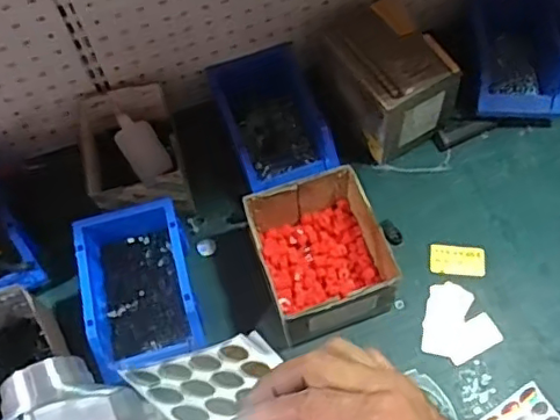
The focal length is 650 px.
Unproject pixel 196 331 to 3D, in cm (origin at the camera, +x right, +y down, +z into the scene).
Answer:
(-8.8, 12.8, 69.7)

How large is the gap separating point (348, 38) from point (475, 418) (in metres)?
0.459

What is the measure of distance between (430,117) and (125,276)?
42.0 cm

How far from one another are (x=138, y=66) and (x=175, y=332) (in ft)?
1.041

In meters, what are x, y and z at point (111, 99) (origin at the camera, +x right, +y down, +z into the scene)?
(-0.205, -0.136, 0.811)

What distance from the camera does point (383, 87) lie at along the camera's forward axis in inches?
29.63

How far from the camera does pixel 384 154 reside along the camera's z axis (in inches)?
32.75

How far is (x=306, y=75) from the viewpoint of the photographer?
33.29 inches

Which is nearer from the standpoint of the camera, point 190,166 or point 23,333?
point 23,333

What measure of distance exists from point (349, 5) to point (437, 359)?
17.31 inches

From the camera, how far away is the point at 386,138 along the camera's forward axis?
797 millimetres

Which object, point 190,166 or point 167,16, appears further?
point 190,166

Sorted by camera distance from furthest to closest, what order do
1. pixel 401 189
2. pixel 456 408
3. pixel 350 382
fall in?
1. pixel 401 189
2. pixel 456 408
3. pixel 350 382

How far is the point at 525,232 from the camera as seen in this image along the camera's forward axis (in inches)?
31.46

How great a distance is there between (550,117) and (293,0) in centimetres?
36.6

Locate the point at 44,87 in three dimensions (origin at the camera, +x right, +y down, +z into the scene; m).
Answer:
(-0.274, -0.143, 0.777)

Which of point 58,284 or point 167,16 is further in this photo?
point 58,284

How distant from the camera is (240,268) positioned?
2.625ft

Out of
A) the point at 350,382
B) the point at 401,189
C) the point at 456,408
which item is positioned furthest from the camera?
the point at 401,189

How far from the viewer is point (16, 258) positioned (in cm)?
75.2

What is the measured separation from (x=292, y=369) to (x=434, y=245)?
1.460 ft

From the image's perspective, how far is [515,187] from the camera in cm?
82.4

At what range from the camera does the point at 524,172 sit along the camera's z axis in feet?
2.734
